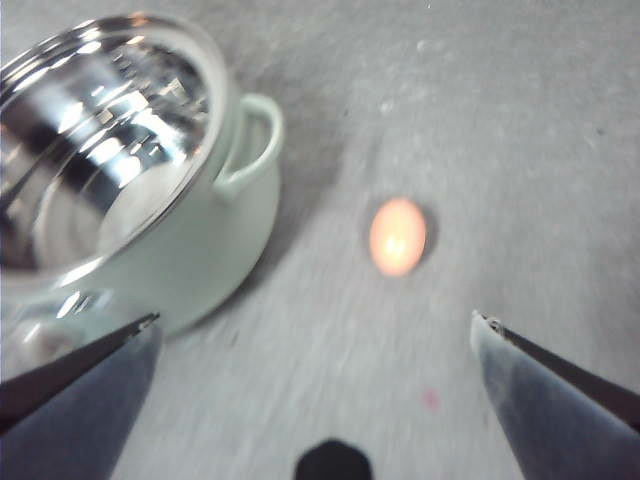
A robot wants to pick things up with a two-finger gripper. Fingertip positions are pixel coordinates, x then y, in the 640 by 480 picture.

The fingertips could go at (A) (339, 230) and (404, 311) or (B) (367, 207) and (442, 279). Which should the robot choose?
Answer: B

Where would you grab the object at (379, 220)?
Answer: [[359, 245], [440, 243]]

